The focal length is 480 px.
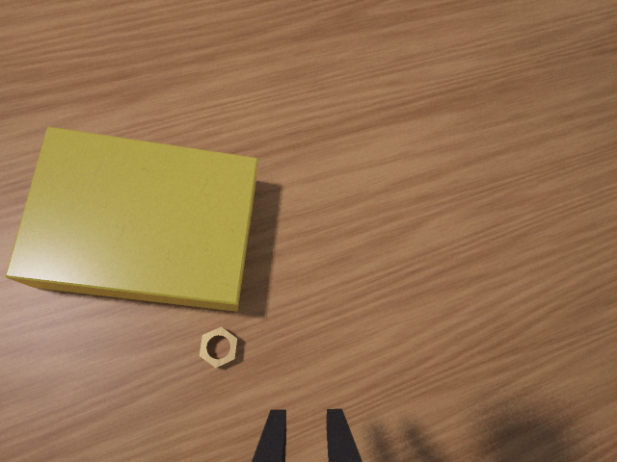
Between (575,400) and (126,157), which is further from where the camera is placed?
(575,400)

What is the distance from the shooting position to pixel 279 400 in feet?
0.737

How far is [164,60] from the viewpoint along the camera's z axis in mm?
264

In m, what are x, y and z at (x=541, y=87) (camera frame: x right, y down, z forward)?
(0.143, -0.089, 0.294)

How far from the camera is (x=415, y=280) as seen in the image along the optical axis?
250mm

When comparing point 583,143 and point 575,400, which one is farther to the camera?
point 583,143

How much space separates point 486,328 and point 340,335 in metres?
0.077

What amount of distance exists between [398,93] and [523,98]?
79 mm

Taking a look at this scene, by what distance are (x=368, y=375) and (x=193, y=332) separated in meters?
0.087

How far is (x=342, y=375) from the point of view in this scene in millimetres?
232

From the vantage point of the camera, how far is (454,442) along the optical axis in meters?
0.231

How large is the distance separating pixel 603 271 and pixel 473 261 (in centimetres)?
7.6

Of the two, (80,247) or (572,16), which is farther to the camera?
(572,16)

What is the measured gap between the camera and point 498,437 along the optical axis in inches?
9.21

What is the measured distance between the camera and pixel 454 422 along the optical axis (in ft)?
0.765

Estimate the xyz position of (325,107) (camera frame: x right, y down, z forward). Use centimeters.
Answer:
(1.0, -7.0, 26.9)

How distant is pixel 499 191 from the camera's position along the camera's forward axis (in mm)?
270
